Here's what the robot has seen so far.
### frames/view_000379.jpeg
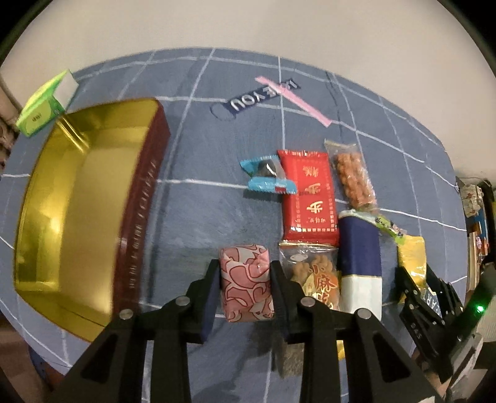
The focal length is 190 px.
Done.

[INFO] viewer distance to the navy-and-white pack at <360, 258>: 0.151 m
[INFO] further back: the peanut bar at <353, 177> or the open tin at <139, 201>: the peanut bar
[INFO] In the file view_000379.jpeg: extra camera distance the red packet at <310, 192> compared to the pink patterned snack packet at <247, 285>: 0.075 m
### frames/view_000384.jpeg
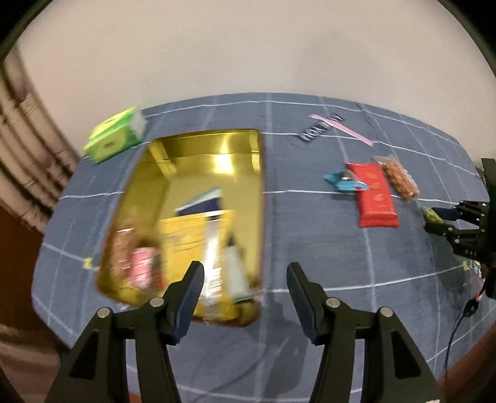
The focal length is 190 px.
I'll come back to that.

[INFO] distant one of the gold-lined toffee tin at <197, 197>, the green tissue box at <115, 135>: the green tissue box
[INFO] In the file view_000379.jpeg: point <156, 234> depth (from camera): 0.167 m
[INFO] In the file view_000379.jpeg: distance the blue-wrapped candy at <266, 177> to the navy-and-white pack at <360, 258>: 0.116 m
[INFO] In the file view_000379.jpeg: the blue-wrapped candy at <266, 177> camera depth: 0.168 m
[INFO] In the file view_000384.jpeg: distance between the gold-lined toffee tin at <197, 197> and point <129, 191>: 0.102 m
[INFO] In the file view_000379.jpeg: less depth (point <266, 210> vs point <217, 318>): point <217, 318>
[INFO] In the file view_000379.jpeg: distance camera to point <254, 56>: 0.263 m
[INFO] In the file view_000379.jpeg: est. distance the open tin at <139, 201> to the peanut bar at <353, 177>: 0.226 m
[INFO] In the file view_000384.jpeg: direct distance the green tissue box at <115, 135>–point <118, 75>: 0.246 m
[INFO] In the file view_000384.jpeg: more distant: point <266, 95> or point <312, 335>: point <266, 95>
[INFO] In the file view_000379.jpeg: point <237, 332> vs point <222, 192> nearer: point <237, 332>
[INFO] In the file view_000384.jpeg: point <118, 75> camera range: 0.334 m
